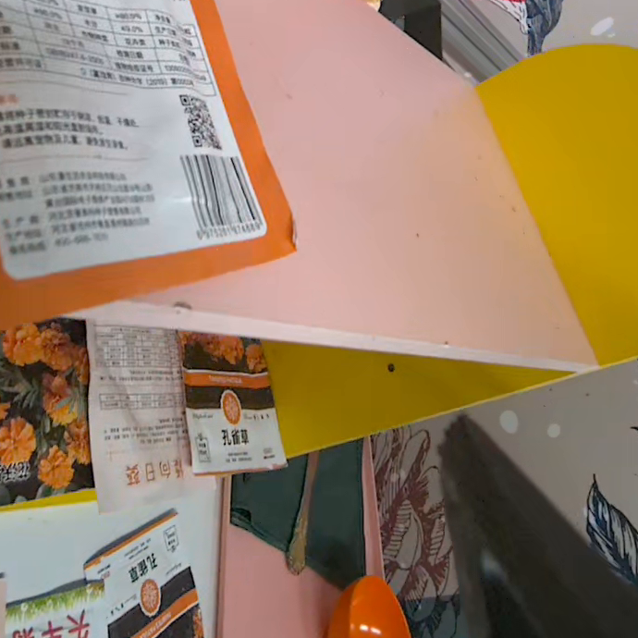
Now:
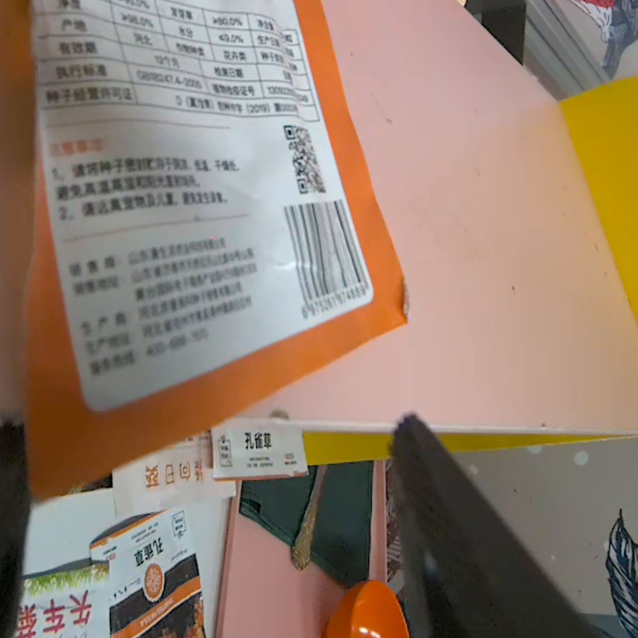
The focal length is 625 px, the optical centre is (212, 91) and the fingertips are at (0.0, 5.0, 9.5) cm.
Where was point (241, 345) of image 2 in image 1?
[140, 250]
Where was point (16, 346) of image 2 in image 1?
out of view
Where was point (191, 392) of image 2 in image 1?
[95, 276]
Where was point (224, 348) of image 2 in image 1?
[123, 249]
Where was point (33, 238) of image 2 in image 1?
out of view
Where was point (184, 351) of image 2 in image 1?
[87, 245]
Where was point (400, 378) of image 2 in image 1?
[295, 290]
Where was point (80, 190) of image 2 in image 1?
[0, 130]
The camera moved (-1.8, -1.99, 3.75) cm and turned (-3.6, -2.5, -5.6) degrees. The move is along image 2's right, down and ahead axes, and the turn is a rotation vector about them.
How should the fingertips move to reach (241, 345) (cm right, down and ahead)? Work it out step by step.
Same point in image 1: (140, 250)
Lens distortion: small
Without the rotation = (140, 250) rotated by (3.6, 2.5, 5.6) degrees = (155, 202)
Parallax in y = 202 - 345 = -143 px
Pixels from centre = 202 - 91 = 111 px
Depth = (focal length * move down - pixels from centre * move ahead) / parallax = (625 * (-1.99) - 111 * 3.75) / (-143) = (-1243.75 - 416.25) / (-143) = -1660 / (-143) = 11.6 cm
Right of the camera ≈ 0.6 cm
Down from the camera ≈ 4.4 cm
Offset = (right, down, depth) - fingertips = (0.6, 4.4, 11.6) - (0.0, 5.0, 9.5) = (0.6, -0.6, 2.1) cm
Between the fingers? no
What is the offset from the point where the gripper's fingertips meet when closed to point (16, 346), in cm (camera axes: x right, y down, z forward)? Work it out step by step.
Same point in image 1: out of view, so can't triangulate
Depth ≈ 8.8 cm
Right of the camera ≈ -2.8 cm
Down from the camera ≈ 3.3 cm
Offset = (right, down, depth) - fingertips = (-2.8, 3.3, 8.8) - (0.0, 5.0, 9.5) = (-2.8, -1.7, -0.7) cm
Between the fingers? no
